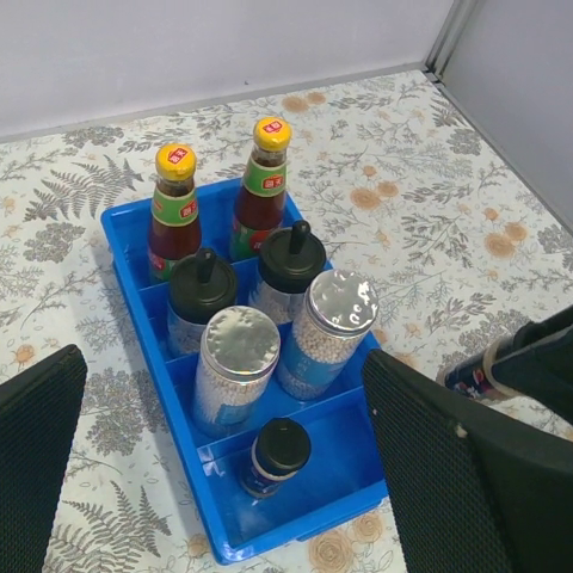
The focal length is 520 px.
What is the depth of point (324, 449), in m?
0.492
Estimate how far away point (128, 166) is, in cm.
67.5
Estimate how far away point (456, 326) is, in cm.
58.9
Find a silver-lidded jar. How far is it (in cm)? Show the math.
Pixel: (333, 322)
Endpoints: (295, 320), (355, 350)
Size in pixels = √((355 - 295)² + (350 - 320)²) = 67 px
Actual size ≈ 5.4 cm
Depth = focal length × actual size / size in pixels = 520 × 5.4 / 67 = 41.9 cm
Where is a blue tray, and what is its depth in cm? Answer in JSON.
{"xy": [351, 474], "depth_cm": 48.1}
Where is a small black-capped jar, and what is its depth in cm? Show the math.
Pixel: (203, 279)
Endpoints: (169, 301), (233, 303)
Size in pixels = √((233 - 169)² + (303 - 301)²) = 64 px
Actual size ≈ 5.6 cm
Depth = focal length × actual size / size in pixels = 520 × 5.6 / 64 = 45.5 cm
